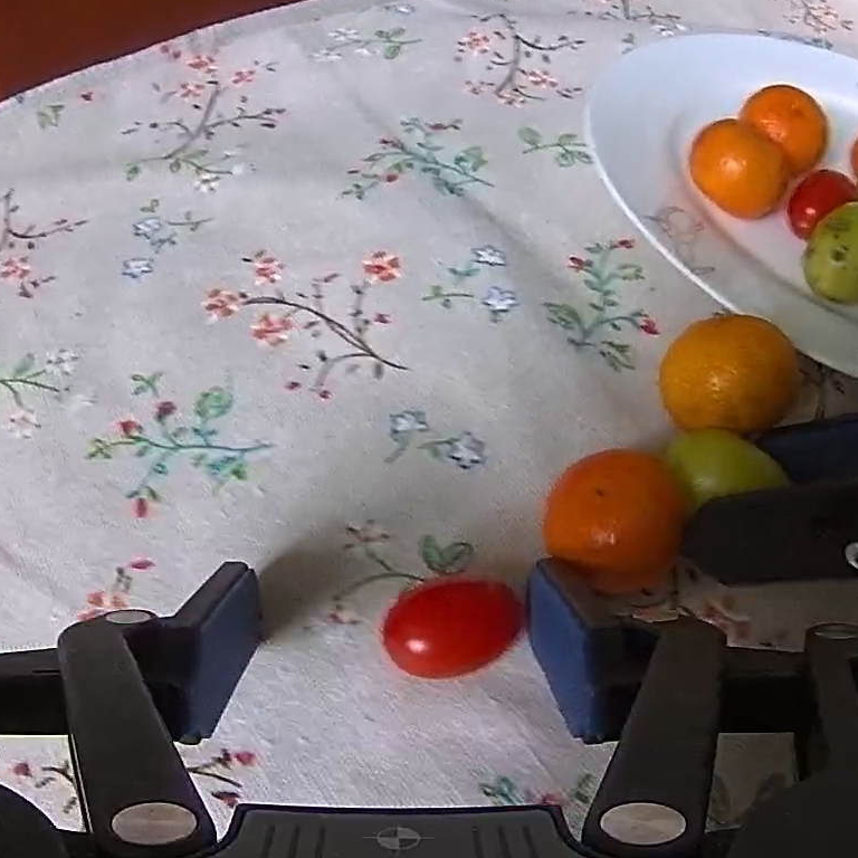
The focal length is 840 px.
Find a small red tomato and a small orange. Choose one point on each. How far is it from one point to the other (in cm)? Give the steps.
Small red tomato: at (451, 623), depth ≈ 15.1 cm
Small orange: at (612, 513), depth ≈ 15.8 cm
Gap in the image plane ≈ 3.7 cm
Depth gap = 15.8 − 15.1 = 0.7 cm
Distance = √(gap in the image plane² + depth gap²) = √(3.7² + 0.7²) = 3.8 cm
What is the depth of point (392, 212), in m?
0.248
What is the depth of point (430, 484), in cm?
18.8
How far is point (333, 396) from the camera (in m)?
0.205
